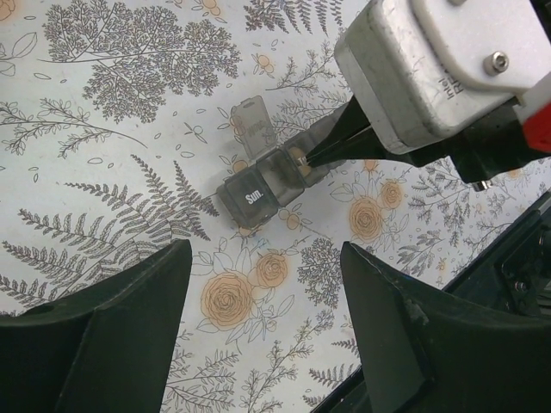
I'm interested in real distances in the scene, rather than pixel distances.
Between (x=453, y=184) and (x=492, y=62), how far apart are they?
1.070 ft

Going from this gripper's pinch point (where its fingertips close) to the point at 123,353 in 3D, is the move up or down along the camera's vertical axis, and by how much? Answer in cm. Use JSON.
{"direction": "down", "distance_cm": 1.8}

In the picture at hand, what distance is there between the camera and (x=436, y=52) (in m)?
0.085

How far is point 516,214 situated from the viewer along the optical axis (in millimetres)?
421

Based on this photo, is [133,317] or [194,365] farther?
[194,365]

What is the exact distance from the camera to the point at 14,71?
199 mm

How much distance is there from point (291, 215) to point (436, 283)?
0.182 metres

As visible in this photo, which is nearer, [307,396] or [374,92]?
[374,92]

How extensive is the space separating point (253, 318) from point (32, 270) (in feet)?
0.477

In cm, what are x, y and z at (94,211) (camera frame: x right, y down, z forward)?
(-11.0, 0.1, 21.1)

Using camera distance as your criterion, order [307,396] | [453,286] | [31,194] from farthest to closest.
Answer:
[453,286] → [307,396] → [31,194]

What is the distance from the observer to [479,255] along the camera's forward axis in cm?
38.0

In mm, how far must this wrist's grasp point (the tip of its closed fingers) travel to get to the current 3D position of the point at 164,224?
106

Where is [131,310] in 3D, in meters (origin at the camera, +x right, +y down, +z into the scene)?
(-0.036, 0.027, 0.089)

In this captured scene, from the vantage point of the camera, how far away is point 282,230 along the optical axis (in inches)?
10.60

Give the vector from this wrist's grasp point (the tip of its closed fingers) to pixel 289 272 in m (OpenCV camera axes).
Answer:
(0.018, 0.032, 0.119)

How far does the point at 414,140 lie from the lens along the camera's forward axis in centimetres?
9.7

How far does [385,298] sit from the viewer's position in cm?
9.6

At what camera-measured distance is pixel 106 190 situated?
0.215 metres

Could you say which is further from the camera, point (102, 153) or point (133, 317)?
point (102, 153)

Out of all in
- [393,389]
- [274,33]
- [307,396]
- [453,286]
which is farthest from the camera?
[453,286]

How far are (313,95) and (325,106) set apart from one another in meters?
0.014

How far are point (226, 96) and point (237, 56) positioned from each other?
0.037m

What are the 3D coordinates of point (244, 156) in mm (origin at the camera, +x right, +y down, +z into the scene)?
(-18, -41, 260)

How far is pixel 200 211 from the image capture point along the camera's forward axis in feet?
0.791

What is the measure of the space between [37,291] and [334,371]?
0.223m

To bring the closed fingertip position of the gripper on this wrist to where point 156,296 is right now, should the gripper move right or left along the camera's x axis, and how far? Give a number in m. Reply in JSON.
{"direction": "left", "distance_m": 0.035}
